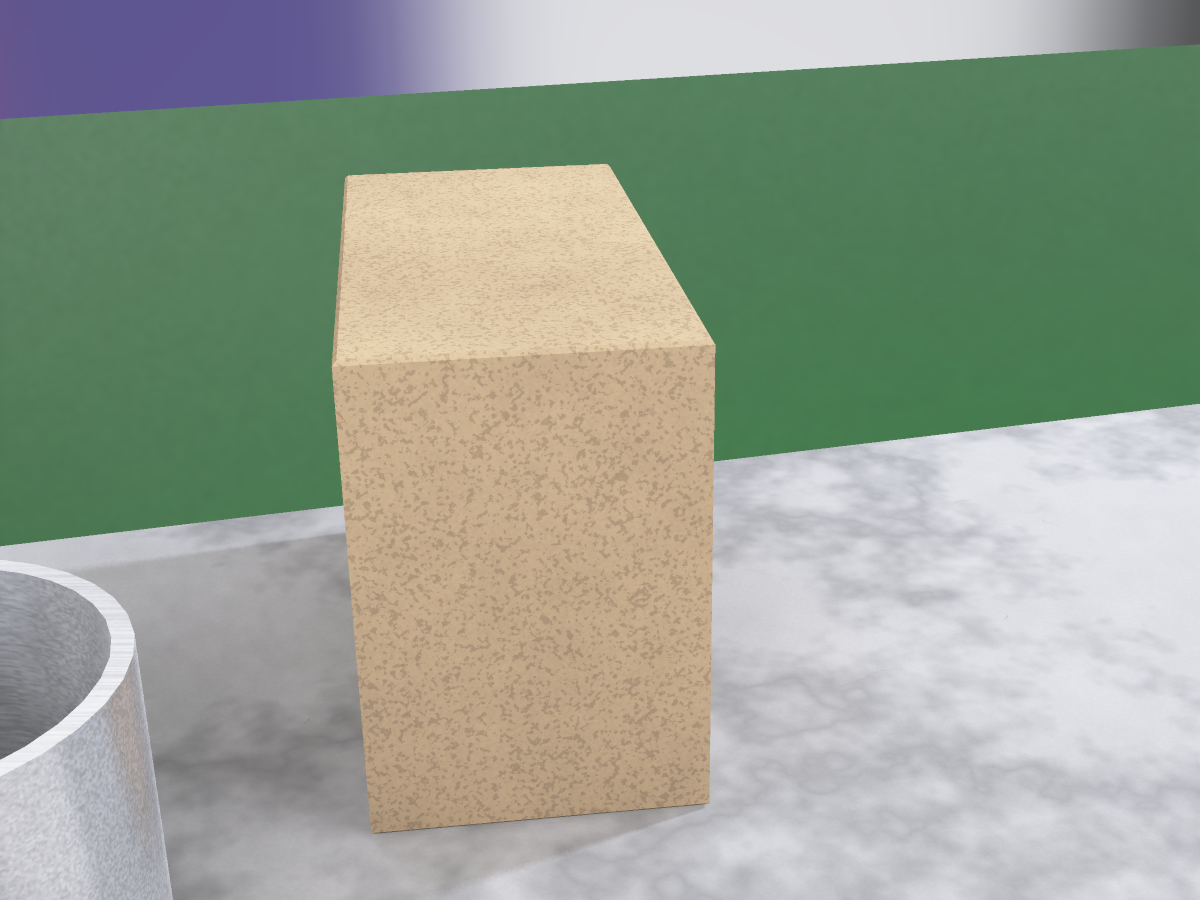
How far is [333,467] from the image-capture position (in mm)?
2108

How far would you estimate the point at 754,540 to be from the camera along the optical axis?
1.352 ft

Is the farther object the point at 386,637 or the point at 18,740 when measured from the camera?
the point at 386,637

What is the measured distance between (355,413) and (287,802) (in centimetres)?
8.7

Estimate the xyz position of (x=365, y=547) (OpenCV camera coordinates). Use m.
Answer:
(-0.040, 0.017, 0.278)

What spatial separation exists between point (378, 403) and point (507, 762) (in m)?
0.07

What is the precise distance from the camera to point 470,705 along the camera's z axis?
0.29 m

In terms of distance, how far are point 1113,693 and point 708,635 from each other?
0.338 feet

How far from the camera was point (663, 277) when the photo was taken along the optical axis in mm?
305

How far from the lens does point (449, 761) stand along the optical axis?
296 mm

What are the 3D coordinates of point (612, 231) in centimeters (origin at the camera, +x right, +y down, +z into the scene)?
(0.3, -4.5, 33.5)

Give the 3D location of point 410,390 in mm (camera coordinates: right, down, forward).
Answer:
(-31, -10, 268)

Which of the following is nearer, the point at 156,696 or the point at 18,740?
the point at 18,740

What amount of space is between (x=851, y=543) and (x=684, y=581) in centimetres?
13.1

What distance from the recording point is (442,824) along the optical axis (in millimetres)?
301

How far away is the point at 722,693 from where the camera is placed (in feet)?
1.13

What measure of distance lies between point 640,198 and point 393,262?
10.210 feet

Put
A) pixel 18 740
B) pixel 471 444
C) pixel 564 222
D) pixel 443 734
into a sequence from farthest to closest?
pixel 564 222
pixel 443 734
pixel 471 444
pixel 18 740

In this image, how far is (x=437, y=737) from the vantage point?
29.4cm

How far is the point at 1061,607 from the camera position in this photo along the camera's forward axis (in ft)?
1.24

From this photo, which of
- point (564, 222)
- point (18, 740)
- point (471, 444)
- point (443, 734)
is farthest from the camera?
point (564, 222)

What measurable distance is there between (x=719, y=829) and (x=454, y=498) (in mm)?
82

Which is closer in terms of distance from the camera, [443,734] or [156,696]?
[443,734]
